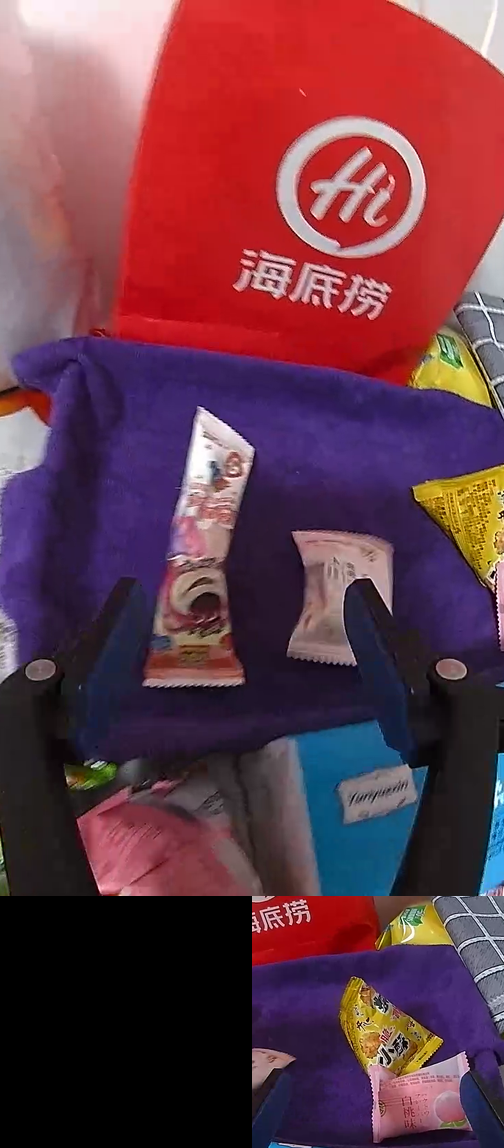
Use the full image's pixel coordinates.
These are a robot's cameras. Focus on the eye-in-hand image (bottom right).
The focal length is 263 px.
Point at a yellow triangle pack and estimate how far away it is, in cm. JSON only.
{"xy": [387, 1031], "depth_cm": 18.8}
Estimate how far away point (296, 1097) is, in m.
0.20
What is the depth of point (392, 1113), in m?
0.15
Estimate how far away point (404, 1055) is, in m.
0.20
